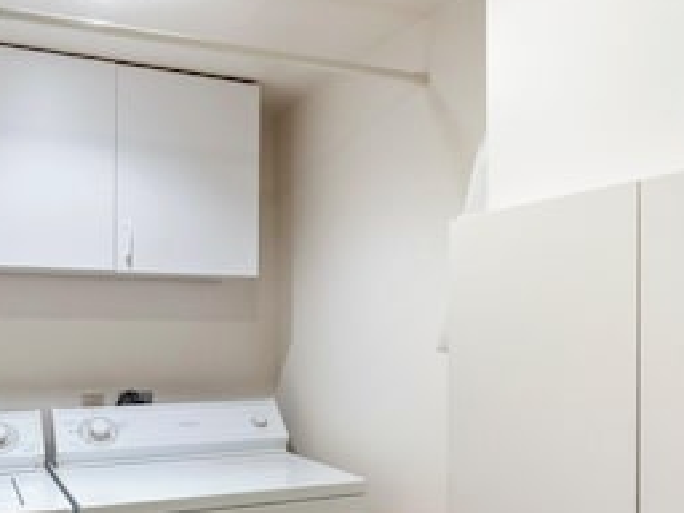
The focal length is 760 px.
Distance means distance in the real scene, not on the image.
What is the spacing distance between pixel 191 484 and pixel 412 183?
112 cm

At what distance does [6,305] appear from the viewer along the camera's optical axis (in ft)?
8.71

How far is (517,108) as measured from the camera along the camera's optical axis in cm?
150

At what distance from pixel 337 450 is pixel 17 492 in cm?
110

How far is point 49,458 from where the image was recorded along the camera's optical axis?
2525 mm

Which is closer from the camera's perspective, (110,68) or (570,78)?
(570,78)

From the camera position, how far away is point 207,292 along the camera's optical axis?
303 cm

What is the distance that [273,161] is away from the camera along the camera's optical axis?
3.27 meters

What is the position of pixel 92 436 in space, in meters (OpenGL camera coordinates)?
(-0.86, -0.62, -2.51)

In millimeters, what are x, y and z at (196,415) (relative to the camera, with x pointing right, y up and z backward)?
(-540, -590, -2719)

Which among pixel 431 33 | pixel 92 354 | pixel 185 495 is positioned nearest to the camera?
pixel 185 495

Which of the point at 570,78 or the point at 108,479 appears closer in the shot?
the point at 570,78

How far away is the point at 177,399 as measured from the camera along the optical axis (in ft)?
9.57

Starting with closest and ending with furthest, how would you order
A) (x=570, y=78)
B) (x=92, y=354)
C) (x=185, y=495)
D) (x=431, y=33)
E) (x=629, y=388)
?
(x=629, y=388) → (x=570, y=78) → (x=185, y=495) → (x=431, y=33) → (x=92, y=354)

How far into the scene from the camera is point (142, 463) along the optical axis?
2522 mm

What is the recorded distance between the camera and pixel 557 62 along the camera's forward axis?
4.66ft

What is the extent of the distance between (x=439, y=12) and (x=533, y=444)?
4.81 ft

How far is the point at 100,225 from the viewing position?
8.29 ft

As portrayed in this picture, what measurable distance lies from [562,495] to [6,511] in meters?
1.37

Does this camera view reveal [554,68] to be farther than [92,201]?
No

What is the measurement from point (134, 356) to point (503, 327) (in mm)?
1888

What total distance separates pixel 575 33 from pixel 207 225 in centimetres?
161

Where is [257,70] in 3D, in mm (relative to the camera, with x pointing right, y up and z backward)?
(-307, 641, -2755)
